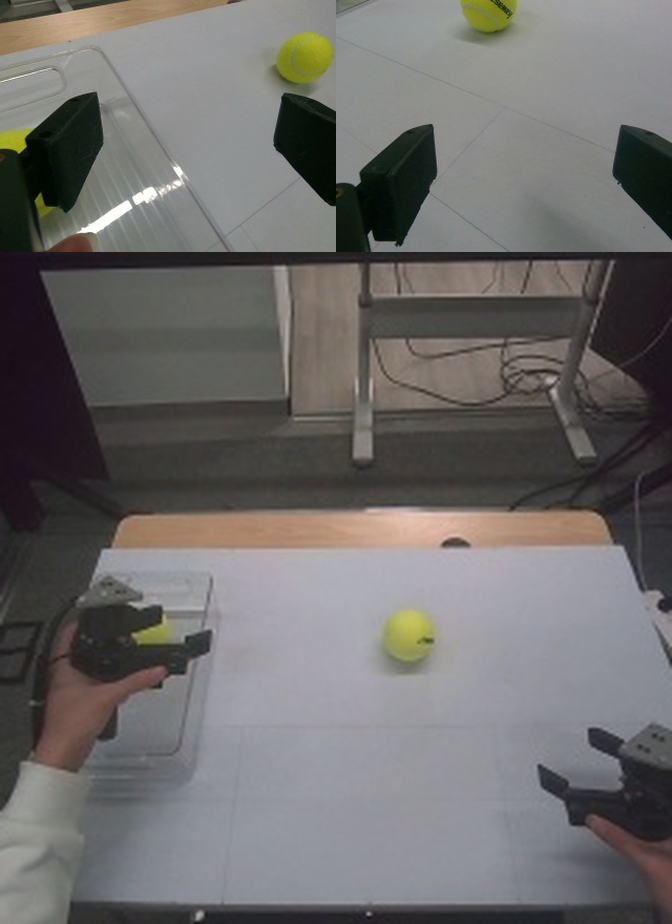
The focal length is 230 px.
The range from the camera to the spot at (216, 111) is 269 mm.
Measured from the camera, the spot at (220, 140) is 247 mm away.
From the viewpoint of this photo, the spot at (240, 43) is 354 mm away.
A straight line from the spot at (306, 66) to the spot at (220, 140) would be 151 mm long.
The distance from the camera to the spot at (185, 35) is 346 mm.
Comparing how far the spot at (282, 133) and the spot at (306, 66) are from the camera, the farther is the spot at (306, 66).
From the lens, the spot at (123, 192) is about 203 mm away.
